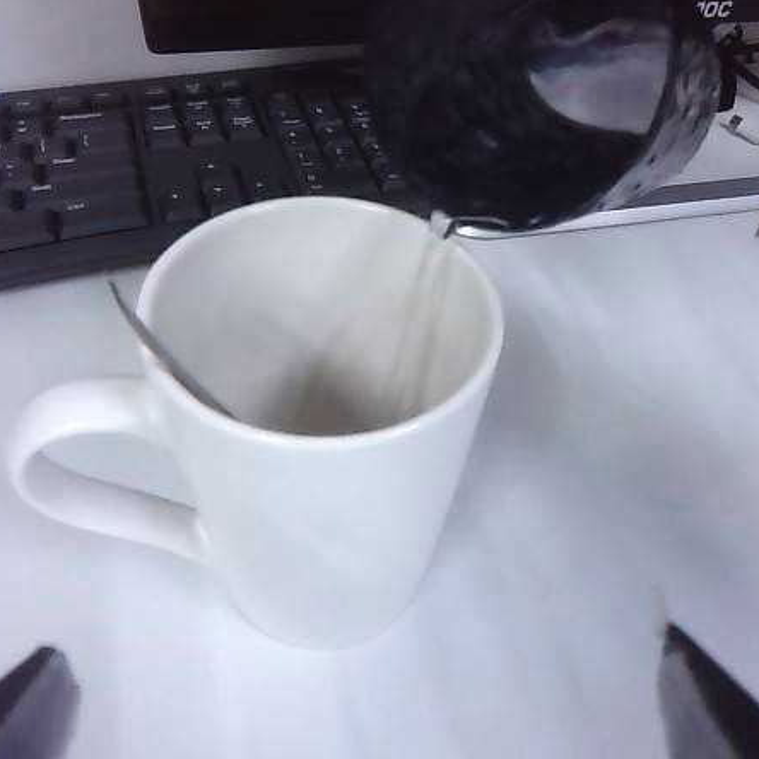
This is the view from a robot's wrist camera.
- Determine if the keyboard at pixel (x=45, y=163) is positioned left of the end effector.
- Yes
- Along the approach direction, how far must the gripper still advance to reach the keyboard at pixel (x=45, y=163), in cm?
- ~29.4 cm
